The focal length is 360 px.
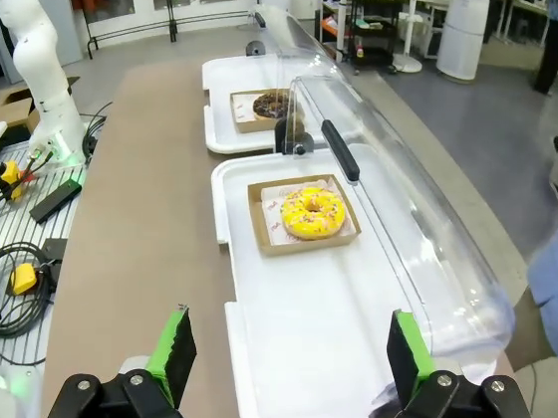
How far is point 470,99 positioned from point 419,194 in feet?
9.826

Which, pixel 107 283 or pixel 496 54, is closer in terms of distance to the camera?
pixel 107 283

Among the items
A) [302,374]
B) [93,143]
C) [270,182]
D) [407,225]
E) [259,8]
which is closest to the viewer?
[407,225]

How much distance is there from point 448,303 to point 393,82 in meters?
2.958

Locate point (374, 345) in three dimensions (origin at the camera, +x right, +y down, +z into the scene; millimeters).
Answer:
(112, 159, 392)

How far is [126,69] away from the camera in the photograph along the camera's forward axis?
3108 mm

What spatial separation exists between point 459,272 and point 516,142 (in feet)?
8.698

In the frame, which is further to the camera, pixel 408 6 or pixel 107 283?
pixel 408 6

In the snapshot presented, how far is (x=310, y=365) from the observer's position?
0.378m

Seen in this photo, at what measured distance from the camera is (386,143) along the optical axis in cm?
39.6

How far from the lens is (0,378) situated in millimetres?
450

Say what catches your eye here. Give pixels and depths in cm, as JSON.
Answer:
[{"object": "yellow sprinkled donut", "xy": [312, 212], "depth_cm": 51.4}, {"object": "chocolate donut", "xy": [272, 104], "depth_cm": 75.2}]

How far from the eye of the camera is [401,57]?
10.107 ft

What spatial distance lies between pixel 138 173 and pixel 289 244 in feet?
1.112

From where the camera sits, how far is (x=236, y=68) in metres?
0.952

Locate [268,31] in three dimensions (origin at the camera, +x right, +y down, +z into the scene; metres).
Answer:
(-0.019, -0.341, 0.638)

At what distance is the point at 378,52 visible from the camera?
2.981m

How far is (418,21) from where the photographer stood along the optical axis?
2.839m
